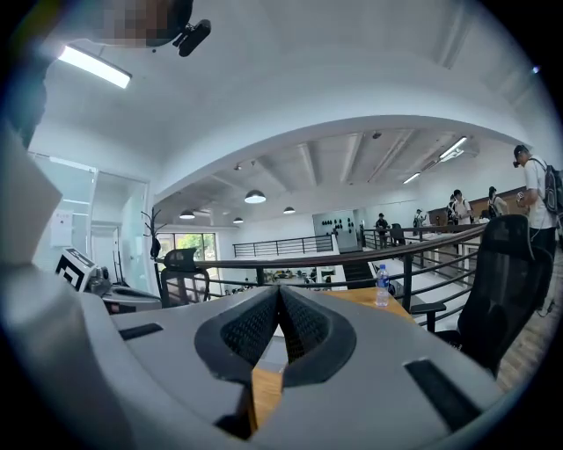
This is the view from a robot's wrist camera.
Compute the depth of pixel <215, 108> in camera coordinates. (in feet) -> It's roughly 5.2 feet from the lens.
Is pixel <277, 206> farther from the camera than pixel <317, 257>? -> Yep.
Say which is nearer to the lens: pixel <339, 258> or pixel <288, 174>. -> Pixel <339, 258> sits closer.
